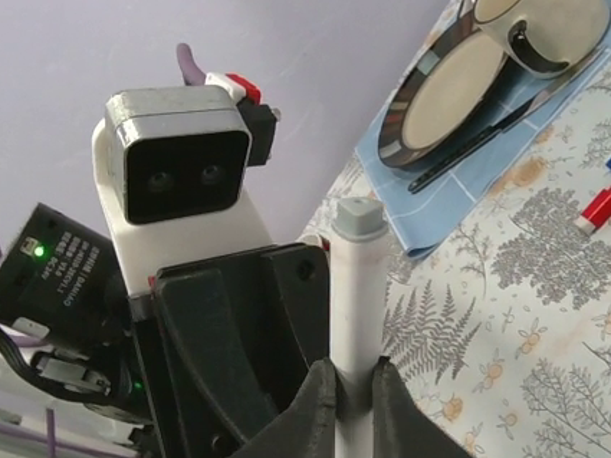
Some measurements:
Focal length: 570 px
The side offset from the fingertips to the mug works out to 5.6 in right.
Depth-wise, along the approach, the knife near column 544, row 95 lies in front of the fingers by 15.4 in.
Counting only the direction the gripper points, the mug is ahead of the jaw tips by 15.3 in.
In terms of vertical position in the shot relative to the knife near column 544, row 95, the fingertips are further down.
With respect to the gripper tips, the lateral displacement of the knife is 6.4 in right.
